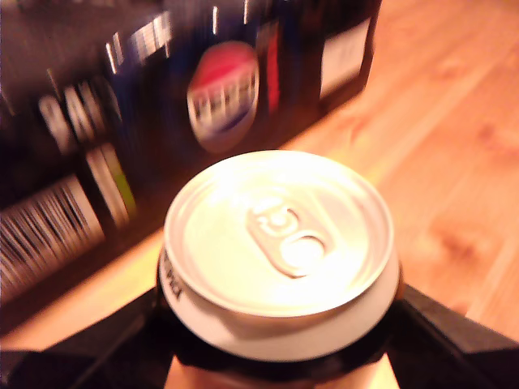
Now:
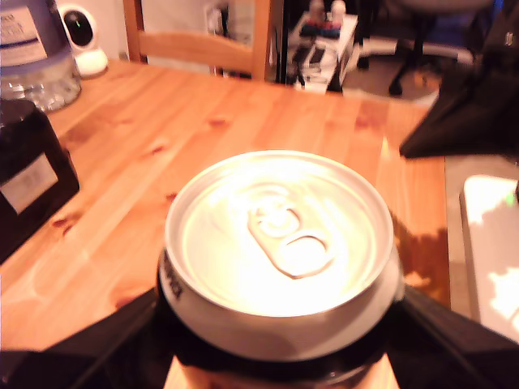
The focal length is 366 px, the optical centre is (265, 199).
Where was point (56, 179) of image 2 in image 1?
[359, 70]
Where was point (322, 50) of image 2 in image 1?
out of view
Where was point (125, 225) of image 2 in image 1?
[431, 146]
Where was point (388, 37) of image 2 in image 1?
out of view
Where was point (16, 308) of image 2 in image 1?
hidden
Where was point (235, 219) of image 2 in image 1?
moved
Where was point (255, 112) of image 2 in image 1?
out of view
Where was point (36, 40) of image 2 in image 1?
out of view
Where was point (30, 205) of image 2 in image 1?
[331, 87]
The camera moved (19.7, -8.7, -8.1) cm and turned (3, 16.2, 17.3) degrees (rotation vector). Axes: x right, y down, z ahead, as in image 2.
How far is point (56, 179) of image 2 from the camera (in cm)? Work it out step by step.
Same point in image 1: (359, 70)
Lens distortion: small
Without the rotation = (359, 70) rotated by (-3, -16.2, -17.3) degrees = (216, 87)
Parallax in x = 216 - 56 = 160 px
Pixels from centre = 216 - 265 = -49 px
Depth = (focal length * move right - pixels from centre * move ahead) / parallax = (366 * 19.7 - (-49) * (-8.1)) / 160 = (7210.2 - 396.9) / 160 = 6813.3 / 160 = 42.6 cm
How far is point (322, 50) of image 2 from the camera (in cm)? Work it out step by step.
Same point in image 1: out of view, so can't triangulate
Depth ~ 165.2 cm
